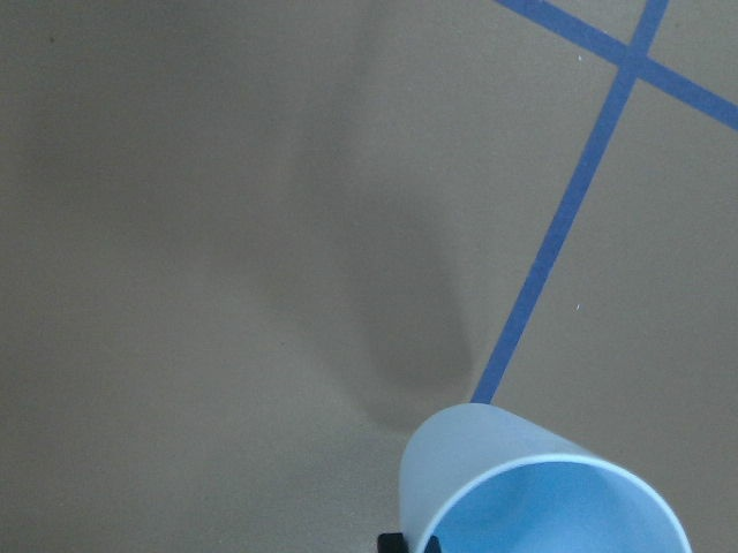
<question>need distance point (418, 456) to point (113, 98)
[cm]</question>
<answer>I get 18.6 cm.</answer>
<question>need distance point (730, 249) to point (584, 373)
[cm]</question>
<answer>I get 9.7 cm.</answer>
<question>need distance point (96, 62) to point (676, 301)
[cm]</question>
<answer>I get 28.4 cm.</answer>
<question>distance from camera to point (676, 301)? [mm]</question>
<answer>Depth: 268 mm.</answer>
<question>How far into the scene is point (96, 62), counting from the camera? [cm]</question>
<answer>I'd say 20.9 cm.</answer>
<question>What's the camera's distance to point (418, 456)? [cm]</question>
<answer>Maybe 20.9 cm.</answer>
